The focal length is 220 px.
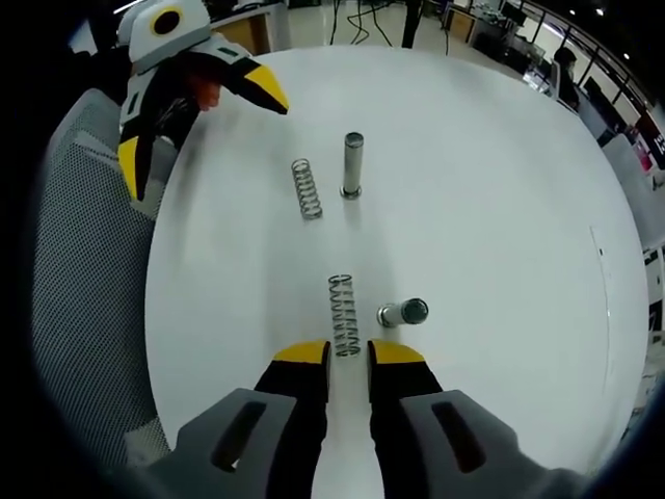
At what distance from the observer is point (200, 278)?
0.15 m

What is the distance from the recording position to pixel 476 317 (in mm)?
137

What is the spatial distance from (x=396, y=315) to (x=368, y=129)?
185 millimetres

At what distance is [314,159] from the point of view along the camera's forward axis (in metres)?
0.19

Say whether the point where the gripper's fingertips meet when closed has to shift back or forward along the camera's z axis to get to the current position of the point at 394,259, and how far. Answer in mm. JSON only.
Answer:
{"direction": "forward", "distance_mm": 28}

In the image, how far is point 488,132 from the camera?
214mm

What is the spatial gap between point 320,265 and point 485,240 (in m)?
0.14

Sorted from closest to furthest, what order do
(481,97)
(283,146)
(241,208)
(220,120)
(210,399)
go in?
1. (210,399)
2. (241,208)
3. (283,146)
4. (220,120)
5. (481,97)

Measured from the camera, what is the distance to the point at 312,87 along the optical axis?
237 mm

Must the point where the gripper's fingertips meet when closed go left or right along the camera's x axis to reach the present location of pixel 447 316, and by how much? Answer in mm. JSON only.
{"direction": "right", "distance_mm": 72}

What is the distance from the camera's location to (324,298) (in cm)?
14.4

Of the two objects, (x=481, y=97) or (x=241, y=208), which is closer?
(x=241, y=208)

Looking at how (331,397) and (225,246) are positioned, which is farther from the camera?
(225,246)

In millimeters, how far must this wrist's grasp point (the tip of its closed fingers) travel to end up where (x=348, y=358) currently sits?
11

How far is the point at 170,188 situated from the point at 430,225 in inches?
10.30

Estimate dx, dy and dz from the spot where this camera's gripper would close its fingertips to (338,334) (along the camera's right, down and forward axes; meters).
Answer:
(-0.005, -0.005, 0.010)

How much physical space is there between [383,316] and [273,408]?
0.318ft

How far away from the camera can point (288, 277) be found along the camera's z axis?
150 mm

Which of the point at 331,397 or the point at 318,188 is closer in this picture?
the point at 331,397

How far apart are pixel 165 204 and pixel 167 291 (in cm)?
9.6

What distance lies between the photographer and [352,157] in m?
0.13

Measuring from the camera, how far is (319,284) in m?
0.15

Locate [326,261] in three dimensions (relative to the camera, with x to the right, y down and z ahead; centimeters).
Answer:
(-0.9, 1.0, 15.4)

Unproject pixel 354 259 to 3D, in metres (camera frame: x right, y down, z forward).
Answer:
(0.010, 0.009, 0.154)

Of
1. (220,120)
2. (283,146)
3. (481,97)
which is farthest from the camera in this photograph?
(481,97)

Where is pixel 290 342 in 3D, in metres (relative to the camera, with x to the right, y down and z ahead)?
(-0.033, 0.064, 0.134)

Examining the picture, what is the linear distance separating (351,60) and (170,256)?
1.270 feet
